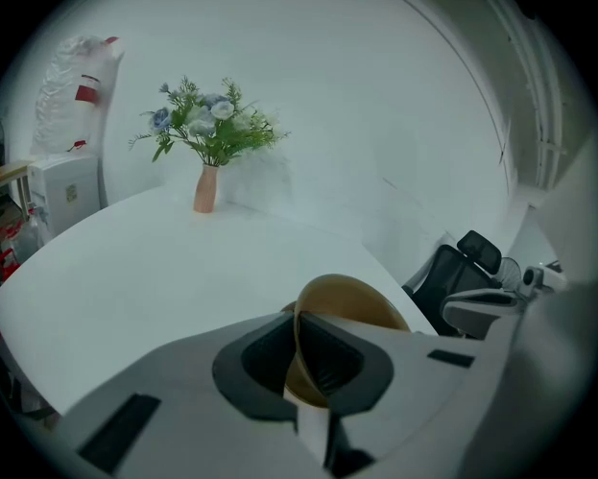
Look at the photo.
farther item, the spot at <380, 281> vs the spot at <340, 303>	the spot at <380, 281>
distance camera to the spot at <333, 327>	3.3 in
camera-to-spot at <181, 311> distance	5.5 in
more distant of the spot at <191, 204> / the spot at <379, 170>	the spot at <379, 170>
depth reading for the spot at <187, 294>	6.4 in
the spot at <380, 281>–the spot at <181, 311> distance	19.6 in
